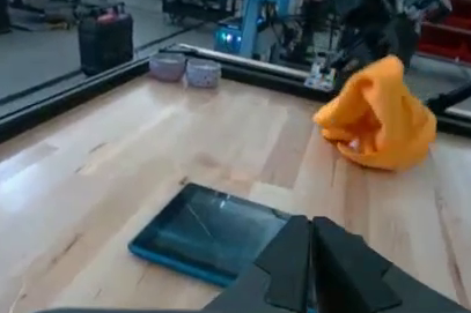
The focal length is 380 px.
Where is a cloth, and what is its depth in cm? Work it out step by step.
Pixel: (377, 123)
Edges: (349, 78), (404, 168)
Apparent span = √((404 - 349)² + (168 - 78)²) = 105 px
Physical span ≈ 13.9 cm
Distance from the camera = focal length × physical span / apparent span = 380 × 13.9 / 105 = 50.3 cm
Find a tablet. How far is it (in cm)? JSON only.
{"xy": [207, 235], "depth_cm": 34.3}
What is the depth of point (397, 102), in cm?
47.0
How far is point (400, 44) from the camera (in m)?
0.512
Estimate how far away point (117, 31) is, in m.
2.929
